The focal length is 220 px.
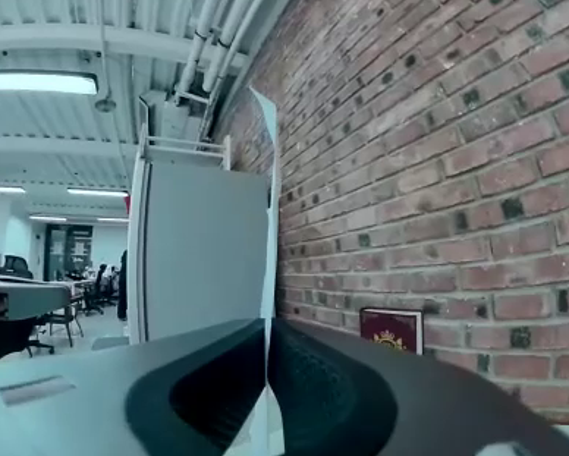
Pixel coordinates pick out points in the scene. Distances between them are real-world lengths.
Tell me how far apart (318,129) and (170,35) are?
1.631 m

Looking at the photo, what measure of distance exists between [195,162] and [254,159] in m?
0.522

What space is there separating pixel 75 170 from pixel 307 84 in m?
4.266

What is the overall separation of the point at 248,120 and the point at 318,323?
125.5 centimetres

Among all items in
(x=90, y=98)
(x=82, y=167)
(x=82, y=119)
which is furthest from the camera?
(x=82, y=167)

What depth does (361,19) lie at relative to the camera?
0.530 metres

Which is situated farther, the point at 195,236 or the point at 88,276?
the point at 88,276

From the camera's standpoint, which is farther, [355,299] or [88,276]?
[88,276]

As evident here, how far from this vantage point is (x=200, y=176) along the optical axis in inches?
31.60

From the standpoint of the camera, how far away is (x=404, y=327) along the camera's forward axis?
1.433 feet

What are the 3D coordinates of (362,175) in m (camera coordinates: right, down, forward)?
(0.222, -0.146, 0.595)

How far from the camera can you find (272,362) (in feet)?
0.344

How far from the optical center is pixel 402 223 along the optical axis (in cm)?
49.8

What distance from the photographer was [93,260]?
3.236 metres

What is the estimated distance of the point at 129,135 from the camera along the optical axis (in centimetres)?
247.4

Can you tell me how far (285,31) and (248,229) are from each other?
3.559 feet

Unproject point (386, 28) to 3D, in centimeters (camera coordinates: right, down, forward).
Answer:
(30.6, -56.6, 46.4)

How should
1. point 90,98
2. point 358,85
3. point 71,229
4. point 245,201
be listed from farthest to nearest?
point 71,229 → point 90,98 → point 245,201 → point 358,85

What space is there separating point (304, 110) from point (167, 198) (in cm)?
63.6

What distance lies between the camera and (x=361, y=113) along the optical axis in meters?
0.584

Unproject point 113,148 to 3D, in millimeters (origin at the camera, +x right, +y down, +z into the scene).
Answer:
(-2460, -1112, 2538)

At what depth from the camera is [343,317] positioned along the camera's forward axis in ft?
2.148

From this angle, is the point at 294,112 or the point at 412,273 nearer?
the point at 412,273
